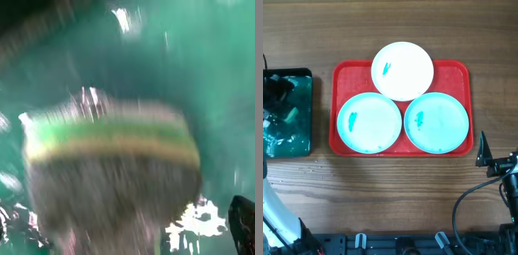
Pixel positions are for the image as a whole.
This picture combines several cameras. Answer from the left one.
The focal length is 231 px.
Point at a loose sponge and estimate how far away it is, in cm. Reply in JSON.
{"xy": [111, 163], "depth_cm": 9.4}
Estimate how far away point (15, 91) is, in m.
0.081
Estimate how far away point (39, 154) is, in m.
0.090
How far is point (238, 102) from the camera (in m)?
0.090
